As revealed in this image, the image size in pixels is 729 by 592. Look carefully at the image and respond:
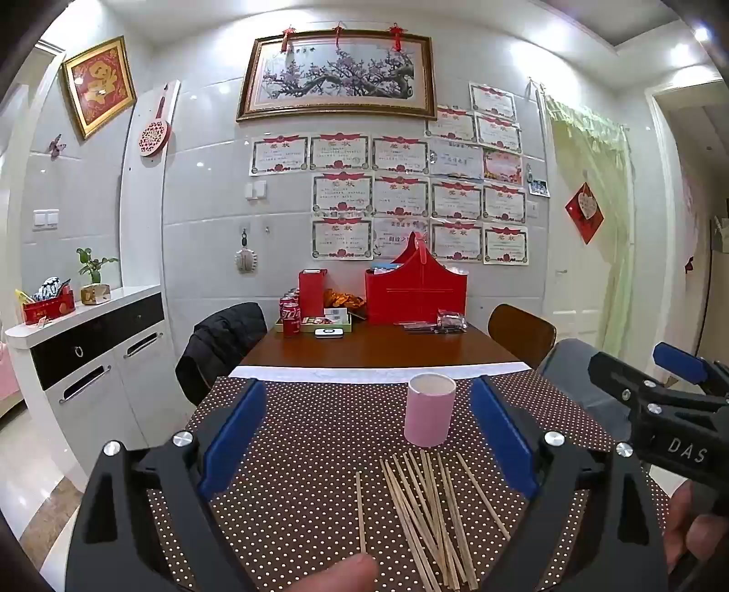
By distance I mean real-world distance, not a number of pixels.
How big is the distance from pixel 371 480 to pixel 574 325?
1877 millimetres

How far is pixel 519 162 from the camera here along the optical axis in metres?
1.19

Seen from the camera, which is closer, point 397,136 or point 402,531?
point 402,531

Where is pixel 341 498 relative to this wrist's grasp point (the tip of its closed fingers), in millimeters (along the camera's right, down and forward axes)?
(-36, 239, 195)

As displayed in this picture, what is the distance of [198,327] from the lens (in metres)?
0.79

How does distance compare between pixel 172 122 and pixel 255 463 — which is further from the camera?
pixel 172 122

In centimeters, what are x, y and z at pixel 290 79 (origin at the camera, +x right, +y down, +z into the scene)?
(-37.5, -111.4, 102.0)

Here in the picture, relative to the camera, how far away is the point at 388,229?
1.25 meters

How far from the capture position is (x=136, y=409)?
924 millimetres

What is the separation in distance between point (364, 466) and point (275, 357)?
19.43 inches

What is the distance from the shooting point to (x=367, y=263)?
1274 mm

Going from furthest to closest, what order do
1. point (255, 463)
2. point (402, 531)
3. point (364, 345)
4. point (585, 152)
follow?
point (585, 152) → point (364, 345) → point (255, 463) → point (402, 531)

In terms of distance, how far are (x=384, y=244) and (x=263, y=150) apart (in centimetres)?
74.3

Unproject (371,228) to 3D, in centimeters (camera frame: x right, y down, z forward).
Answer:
(2.0, -34.2, 124.0)

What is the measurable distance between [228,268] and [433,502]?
1.28 m

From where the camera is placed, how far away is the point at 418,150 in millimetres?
1165

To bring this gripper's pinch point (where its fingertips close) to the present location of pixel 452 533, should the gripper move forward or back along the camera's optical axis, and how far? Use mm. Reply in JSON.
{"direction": "forward", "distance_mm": 125}

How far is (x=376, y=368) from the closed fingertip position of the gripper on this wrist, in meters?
0.63

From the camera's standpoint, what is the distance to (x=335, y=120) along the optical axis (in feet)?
3.63

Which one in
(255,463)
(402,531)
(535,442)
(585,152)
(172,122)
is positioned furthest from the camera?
(585,152)

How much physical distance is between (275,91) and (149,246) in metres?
1.03

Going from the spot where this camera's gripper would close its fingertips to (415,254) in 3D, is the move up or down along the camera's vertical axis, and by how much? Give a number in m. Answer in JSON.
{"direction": "up", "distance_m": 0.227}

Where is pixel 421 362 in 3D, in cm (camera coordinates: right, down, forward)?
(15.7, 16.6, 78.6)

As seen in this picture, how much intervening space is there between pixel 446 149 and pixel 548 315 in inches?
44.54

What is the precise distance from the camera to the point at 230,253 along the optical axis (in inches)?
48.02

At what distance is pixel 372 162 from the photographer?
3.835ft

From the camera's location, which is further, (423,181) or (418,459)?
(423,181)
